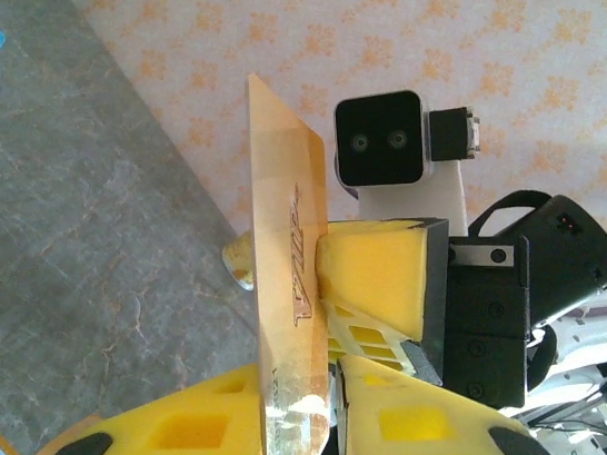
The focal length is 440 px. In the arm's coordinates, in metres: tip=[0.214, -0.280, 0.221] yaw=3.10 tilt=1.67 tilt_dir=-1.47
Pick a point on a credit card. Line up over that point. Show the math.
Credit card: at (287, 286)
Going straight down, the gripper lands: below the picture
Error right in the picture ~ -0.020 m
Error up in the picture ~ 0.004 m
Picture right, in the arm's axes = (cos(yaw), sin(yaw)) = (cos(3.10), sin(3.10)) = (-0.999, 0.042)
Picture up, in the arm's axes = (-sin(yaw), cos(yaw)) = (-0.042, -0.999)
Move = error right * picture right + error up * picture up = -0.020 * (-0.999, 0.042) + 0.004 * (-0.042, -0.999) = (0.020, -0.005) m
New position = tip + move = (0.214, -0.280) + (0.020, -0.005) = (0.234, -0.285) m
Length of the move = sqrt(0.020**2 + (-0.005)**2) = 0.021 m
Lined up to begin with (within 0.02 m)? 0.021 >= 0.02, so no
